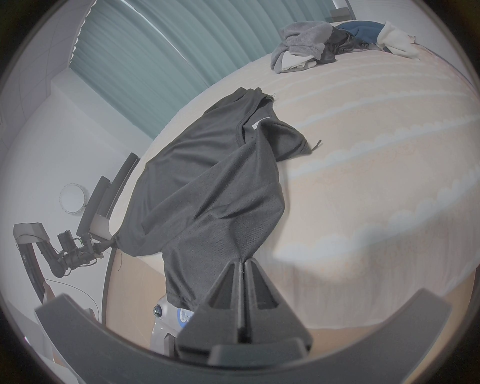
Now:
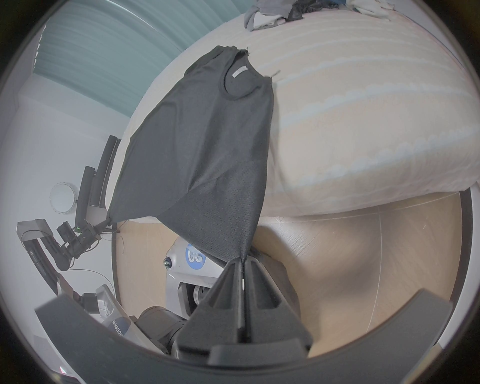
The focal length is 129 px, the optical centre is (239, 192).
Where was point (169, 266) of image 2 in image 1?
[159, 315]
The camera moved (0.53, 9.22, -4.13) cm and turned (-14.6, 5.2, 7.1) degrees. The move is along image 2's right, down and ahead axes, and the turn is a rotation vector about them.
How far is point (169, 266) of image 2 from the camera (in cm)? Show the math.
Same point in image 1: (159, 315)
Lens distortion: too large to triangulate
Depth by eye ~ 40.7 cm
